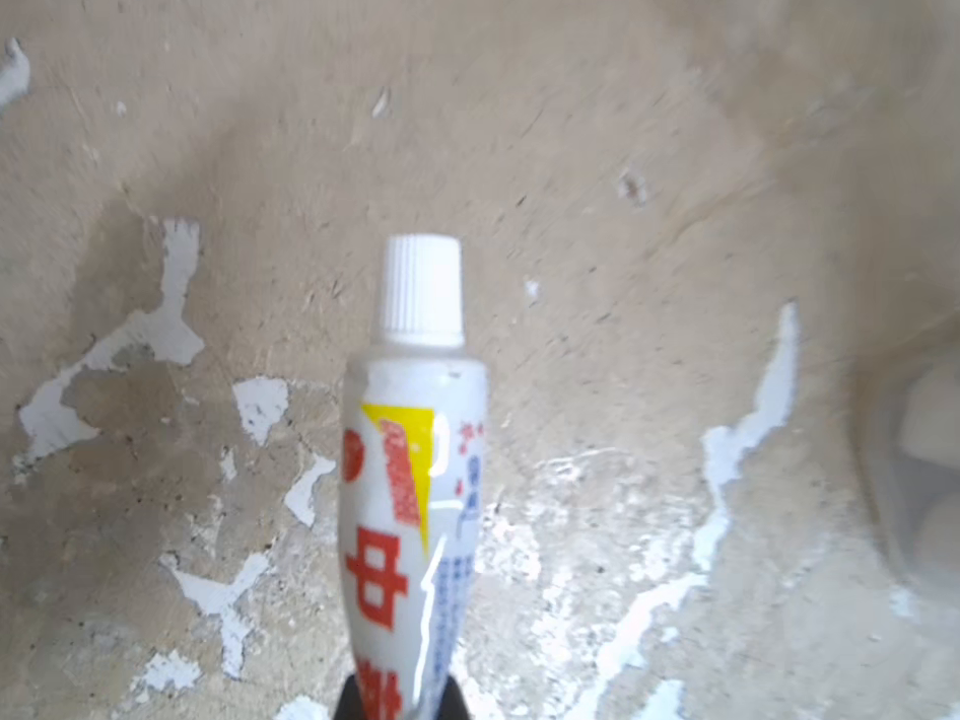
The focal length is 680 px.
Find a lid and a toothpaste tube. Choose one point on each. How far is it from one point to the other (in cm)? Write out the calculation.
Lid: pixel (418, 314), depth ≈ 8.5 cm
Toothpaste tube: pixel (418, 385), depth ≈ 8.2 cm
Gap across the image ≈ 0.8 cm
Depth gap = 8.5 - 8.2 = 0.3 cm
Total distance = sqrt(gap across the image^2 + depth gap^2) = sqrt(0.8^2 + 0.3^2) = 0.9 cm
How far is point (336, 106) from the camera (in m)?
0.176
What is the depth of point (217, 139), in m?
0.172
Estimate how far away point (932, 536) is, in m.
0.171
